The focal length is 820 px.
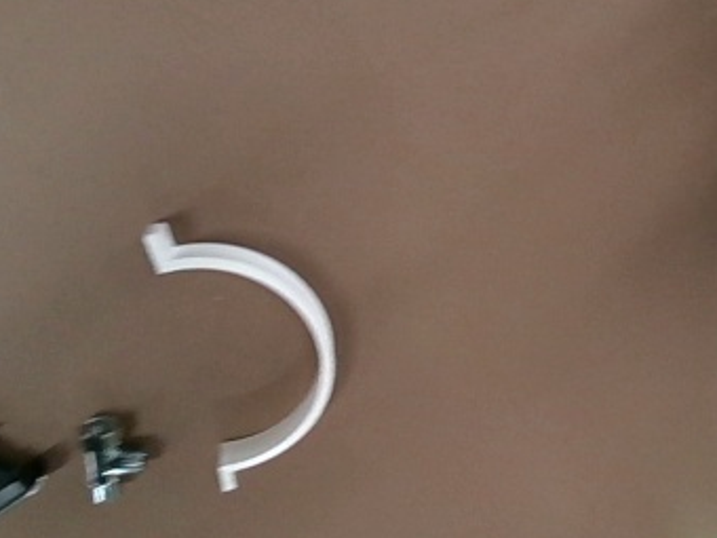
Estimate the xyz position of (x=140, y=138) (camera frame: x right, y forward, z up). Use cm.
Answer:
(-12.6, 50.0, 7.7)

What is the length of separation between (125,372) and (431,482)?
23.1 cm

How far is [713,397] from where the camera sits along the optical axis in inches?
23.50

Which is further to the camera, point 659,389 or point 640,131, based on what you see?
point 659,389

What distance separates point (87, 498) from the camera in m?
0.60

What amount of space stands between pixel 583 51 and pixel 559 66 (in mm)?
17

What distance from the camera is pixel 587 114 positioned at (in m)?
0.51

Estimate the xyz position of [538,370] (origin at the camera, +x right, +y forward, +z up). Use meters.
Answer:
(0.130, 0.578, -0.073)

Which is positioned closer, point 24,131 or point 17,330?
point 24,131

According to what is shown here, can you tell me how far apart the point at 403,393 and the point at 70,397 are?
8.65 inches

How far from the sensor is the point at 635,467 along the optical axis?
61.8 centimetres

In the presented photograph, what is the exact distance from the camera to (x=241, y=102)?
1.619ft

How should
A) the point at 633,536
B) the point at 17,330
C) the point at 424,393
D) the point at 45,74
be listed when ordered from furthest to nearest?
the point at 633,536, the point at 424,393, the point at 17,330, the point at 45,74

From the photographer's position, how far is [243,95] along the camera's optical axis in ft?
1.62

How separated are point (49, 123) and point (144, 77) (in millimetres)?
61

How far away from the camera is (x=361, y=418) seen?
23.03 inches

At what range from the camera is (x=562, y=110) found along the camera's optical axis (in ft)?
1.65

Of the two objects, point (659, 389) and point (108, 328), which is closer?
point (108, 328)

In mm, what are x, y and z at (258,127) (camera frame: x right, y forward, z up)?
(-58, 500, 84)

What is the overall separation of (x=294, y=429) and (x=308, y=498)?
0.07 m

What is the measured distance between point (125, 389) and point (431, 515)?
242 mm

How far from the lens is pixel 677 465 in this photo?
61.9 cm

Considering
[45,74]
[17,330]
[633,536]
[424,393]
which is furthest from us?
[633,536]
